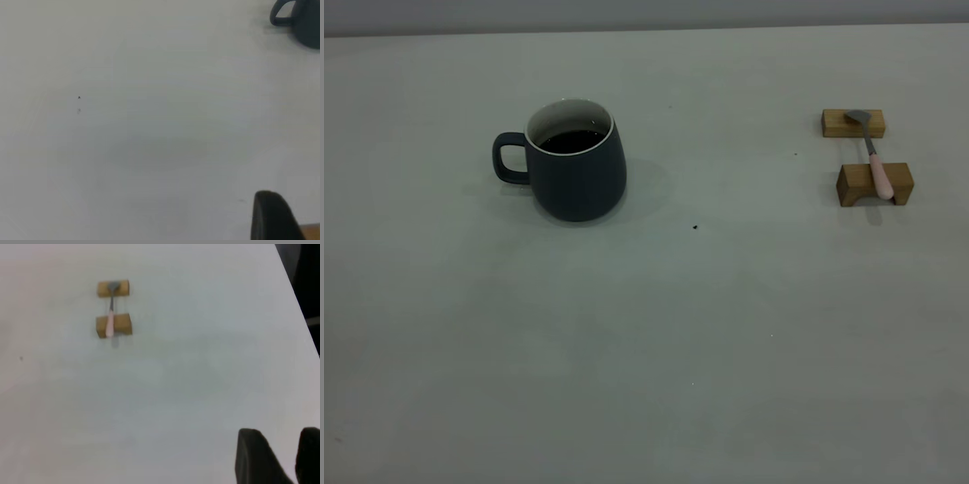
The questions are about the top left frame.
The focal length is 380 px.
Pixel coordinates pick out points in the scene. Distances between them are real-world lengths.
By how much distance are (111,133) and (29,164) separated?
0.369 ft

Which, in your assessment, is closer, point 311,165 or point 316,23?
point 311,165

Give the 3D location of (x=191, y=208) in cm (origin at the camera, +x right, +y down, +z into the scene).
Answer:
(3.9, 11.0, 47.1)

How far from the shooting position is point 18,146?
52.1 cm

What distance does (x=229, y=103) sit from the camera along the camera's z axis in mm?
535

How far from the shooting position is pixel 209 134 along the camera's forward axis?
0.51m

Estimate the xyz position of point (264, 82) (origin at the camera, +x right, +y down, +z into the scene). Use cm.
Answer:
(15.0, -5.3, 54.6)

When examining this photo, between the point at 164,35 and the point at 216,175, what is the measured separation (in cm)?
23.6

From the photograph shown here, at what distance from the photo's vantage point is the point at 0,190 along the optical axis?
19.50 inches

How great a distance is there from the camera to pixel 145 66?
57.0 centimetres

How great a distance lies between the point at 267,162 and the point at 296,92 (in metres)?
0.12

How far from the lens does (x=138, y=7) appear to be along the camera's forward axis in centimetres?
62.0

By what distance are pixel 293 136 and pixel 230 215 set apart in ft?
0.45

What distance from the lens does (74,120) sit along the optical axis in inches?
21.06

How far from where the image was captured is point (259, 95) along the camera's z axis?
538mm

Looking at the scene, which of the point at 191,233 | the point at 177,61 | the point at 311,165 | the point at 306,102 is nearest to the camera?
the point at 191,233

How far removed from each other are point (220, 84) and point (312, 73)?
0.13 metres

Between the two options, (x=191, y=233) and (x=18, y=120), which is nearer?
(x=191, y=233)

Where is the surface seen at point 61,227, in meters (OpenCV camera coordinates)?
(-0.120, 0.131, 0.469)

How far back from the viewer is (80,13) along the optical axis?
621 mm

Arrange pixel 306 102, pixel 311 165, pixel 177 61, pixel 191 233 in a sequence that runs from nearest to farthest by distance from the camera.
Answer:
pixel 191 233 < pixel 311 165 < pixel 306 102 < pixel 177 61

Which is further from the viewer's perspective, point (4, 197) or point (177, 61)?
point (177, 61)

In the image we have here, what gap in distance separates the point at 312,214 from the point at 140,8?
0.40 metres
